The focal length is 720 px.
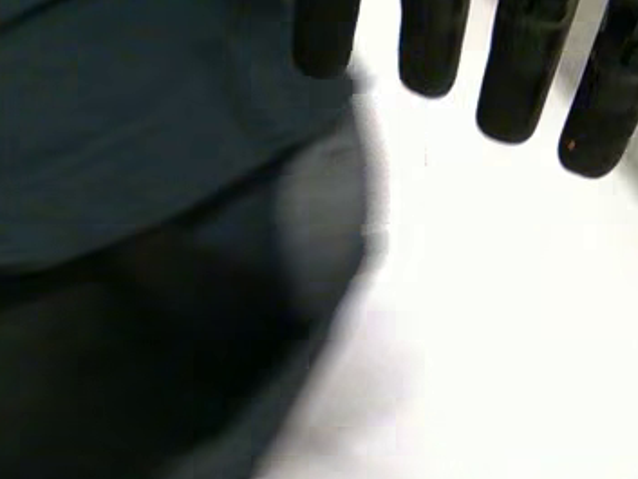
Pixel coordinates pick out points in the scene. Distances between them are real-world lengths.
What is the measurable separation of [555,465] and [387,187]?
181 millimetres

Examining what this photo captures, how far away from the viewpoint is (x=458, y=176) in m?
0.48

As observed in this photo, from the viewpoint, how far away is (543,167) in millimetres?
572

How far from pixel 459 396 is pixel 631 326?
8.30 inches

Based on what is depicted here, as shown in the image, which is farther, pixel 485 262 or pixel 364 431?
pixel 485 262

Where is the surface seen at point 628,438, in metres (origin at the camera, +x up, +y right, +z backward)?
(-0.119, 0.185, -0.420)

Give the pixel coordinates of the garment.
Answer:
(131, 131)

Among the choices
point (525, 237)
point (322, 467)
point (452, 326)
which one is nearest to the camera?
point (322, 467)

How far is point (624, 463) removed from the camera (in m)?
0.40

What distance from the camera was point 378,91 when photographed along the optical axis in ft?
1.60

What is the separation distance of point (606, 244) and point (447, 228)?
18.8 centimetres

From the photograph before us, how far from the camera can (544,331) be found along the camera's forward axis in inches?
17.07

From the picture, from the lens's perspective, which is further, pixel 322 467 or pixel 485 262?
pixel 485 262

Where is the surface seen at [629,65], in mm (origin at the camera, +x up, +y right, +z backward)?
(27, 49, -115)

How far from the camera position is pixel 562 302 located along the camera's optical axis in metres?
0.47

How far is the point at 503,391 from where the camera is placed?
1.241 ft

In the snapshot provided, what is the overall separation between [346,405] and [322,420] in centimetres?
1.6

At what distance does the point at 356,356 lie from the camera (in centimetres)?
33.2
